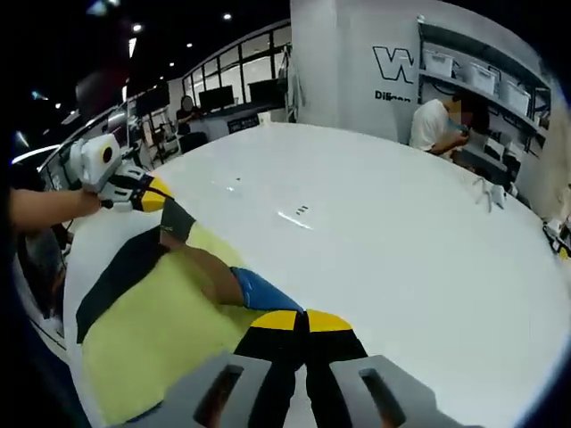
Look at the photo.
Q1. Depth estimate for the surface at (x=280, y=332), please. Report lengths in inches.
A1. 3.2 inches

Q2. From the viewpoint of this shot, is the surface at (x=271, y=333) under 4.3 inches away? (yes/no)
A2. yes

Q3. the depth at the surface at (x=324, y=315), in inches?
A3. 3.8 inches

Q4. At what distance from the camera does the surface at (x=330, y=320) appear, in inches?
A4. 3.6 inches

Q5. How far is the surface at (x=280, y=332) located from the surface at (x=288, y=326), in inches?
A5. 0.2 inches

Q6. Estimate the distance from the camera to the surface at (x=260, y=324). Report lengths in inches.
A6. 3.4 inches

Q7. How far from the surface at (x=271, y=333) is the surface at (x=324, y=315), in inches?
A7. 1.3 inches

